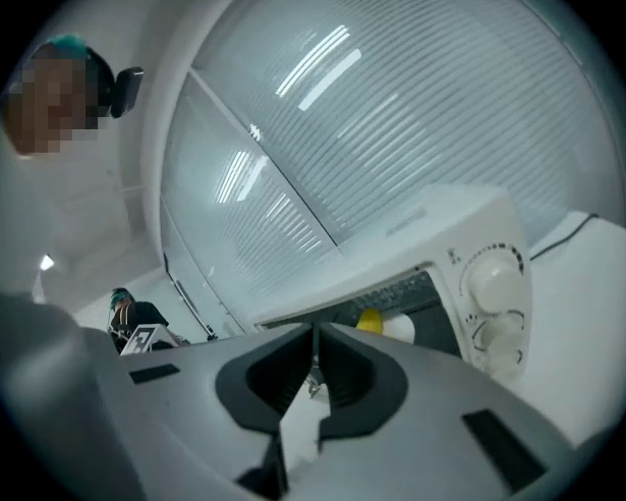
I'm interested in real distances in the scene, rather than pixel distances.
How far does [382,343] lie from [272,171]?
0.487 metres

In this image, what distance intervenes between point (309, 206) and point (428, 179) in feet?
0.973

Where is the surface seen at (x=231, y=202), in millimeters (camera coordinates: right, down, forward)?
(-334, -197, 574)

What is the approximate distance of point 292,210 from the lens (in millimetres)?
450

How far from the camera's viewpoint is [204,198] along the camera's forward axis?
671mm

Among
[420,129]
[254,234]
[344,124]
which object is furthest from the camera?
[254,234]

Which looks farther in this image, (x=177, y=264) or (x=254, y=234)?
(x=177, y=264)

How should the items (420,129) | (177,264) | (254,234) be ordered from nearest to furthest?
(420,129), (254,234), (177,264)

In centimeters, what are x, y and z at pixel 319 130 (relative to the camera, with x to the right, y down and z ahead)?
(1.5, -29.8, 32.5)

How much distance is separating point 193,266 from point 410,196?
1.453 meters

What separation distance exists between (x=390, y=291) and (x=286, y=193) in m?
0.395

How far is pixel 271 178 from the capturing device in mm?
441

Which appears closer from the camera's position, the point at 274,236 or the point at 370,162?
the point at 370,162

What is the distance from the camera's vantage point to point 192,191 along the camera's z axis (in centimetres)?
71.4

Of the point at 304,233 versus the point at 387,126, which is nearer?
the point at 387,126

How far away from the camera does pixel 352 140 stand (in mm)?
302

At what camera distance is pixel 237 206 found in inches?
22.22

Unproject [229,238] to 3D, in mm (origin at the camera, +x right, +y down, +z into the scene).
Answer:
(-394, -54, 675)

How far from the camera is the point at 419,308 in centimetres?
30.9

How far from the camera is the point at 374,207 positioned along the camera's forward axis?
1.117 ft

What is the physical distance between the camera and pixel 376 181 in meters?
0.317

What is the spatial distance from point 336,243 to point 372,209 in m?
0.134

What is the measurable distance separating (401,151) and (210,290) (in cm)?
139.2
